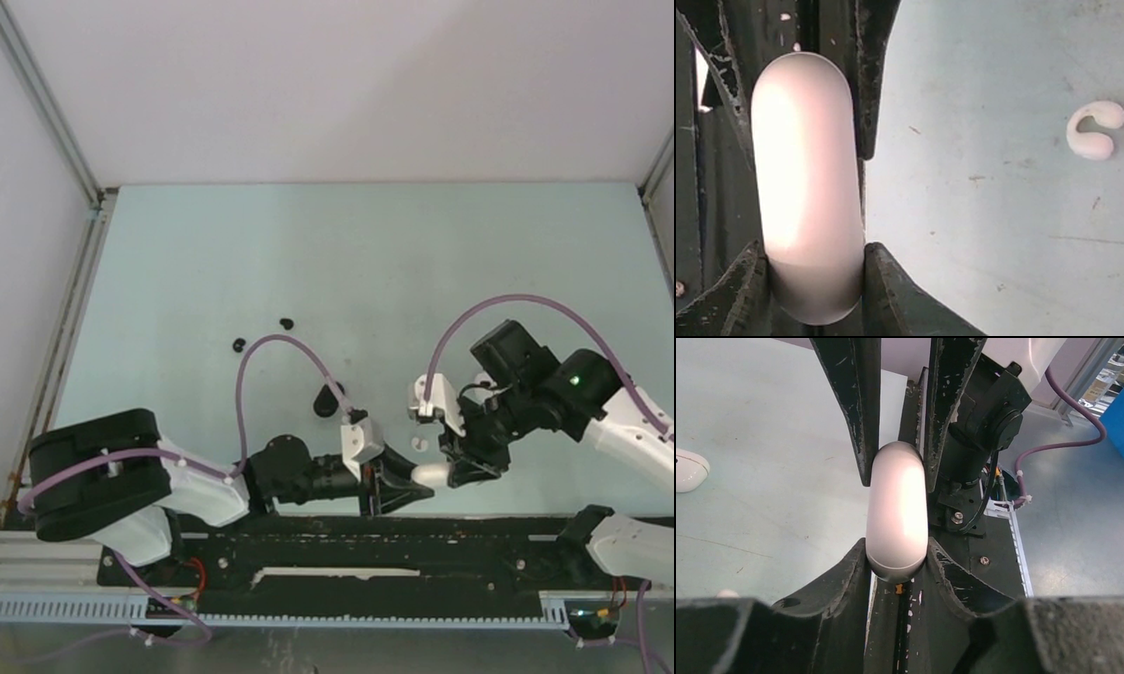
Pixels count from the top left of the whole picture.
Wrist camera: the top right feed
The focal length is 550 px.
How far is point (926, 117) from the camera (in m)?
0.28
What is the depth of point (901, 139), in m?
0.28
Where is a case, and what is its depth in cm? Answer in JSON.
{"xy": [807, 186], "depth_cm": 12.3}
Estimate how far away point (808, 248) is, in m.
0.12
